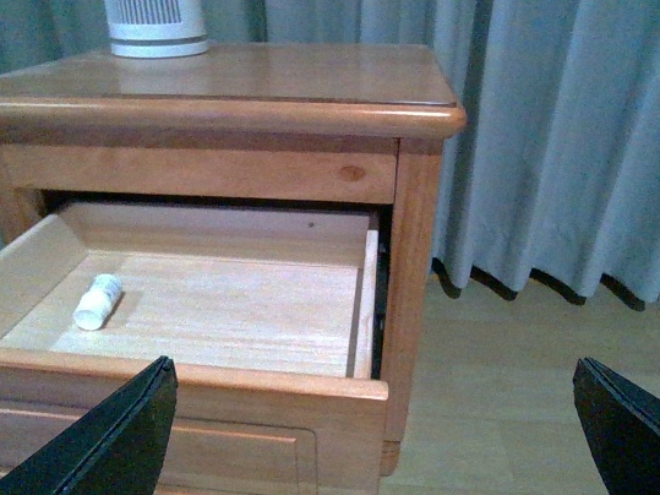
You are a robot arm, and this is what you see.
**Which is nearer to the camera, would you say: pixel (616, 365) or pixel (323, 270)?**
Pixel (323, 270).

**What depth does the camera see pixel (78, 322) at? Give it in m.**
About 0.401 m.

**Say the depth of pixel (318, 408). Give it in m.**
About 0.258 m.

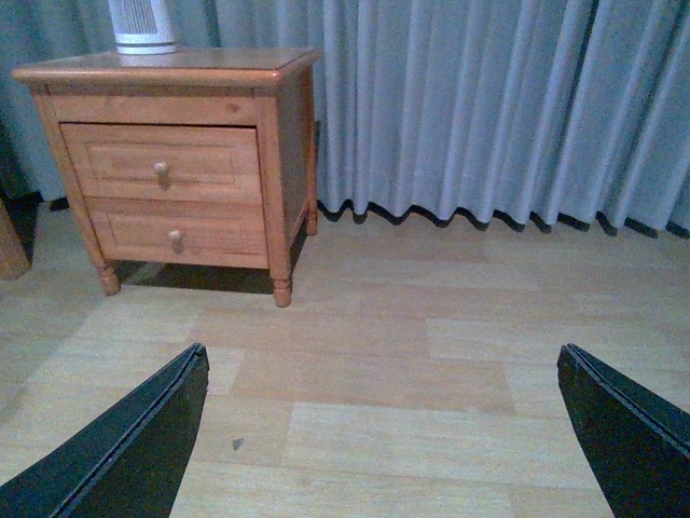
**Which is nearer to the camera, would you say: pixel (508, 494) or pixel (76, 192)?**
Pixel (508, 494).

**What depth does the camera see pixel (673, 437) at? Give it in m.**
About 0.070 m.

**Say the depth of pixel (209, 183). Give it in m.**
About 0.800 m.

